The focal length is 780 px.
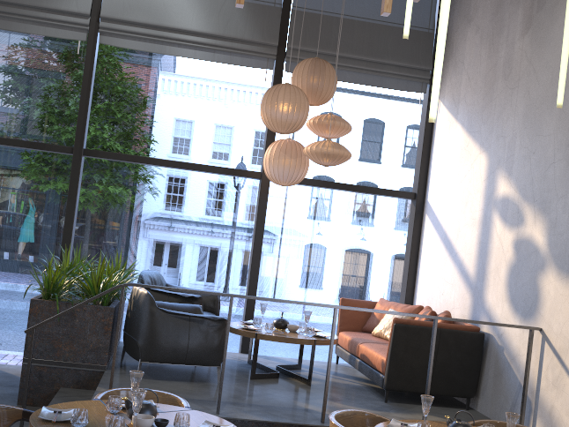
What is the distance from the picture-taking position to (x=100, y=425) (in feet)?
13.1

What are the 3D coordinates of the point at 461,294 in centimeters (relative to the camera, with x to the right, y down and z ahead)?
(172, 78, 757)

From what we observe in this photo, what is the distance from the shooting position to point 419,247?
901 cm

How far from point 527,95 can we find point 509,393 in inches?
98.5

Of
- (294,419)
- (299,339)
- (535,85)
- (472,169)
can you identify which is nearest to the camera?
(294,419)

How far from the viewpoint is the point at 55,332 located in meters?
6.64

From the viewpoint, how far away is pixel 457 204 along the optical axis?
7.98m

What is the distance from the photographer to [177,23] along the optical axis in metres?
8.63

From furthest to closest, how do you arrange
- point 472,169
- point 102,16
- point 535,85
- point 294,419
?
1. point 102,16
2. point 472,169
3. point 535,85
4. point 294,419

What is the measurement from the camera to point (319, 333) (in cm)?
755

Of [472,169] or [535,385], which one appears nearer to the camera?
[535,385]

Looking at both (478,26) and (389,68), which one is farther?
(389,68)

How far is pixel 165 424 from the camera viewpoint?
4.05 m

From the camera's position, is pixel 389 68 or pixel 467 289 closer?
pixel 467 289

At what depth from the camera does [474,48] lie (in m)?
8.07

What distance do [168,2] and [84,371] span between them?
421 centimetres

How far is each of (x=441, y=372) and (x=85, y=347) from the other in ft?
10.1

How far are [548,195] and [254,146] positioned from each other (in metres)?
20.4

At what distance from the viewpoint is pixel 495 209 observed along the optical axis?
702cm

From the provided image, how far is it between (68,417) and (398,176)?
2336 cm

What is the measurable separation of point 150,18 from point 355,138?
722 inches

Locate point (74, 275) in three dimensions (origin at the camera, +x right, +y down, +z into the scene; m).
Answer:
(-1.98, 0.59, 7.38)

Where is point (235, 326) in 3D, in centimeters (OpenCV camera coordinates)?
(-46, 107, 739)
